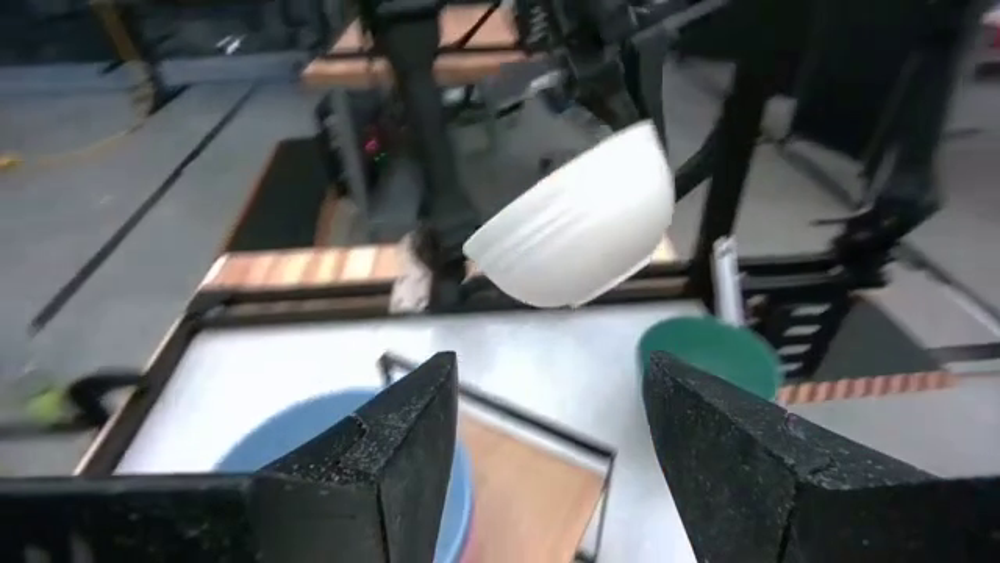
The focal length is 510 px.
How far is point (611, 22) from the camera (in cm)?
30.7
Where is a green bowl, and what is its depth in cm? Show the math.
Position in the image: (724, 349)
Opposite edges: (642, 338), (779, 366)
Size in pixels = √((779 - 642)² + (366 - 338)²) = 140 px
Physical size ≈ 15.2 cm
Distance from the camera = focal length · physical size / size in pixels = 510 · 15.2 / 140 = 55.4 cm
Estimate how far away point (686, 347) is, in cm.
61.6
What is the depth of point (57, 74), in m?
4.42
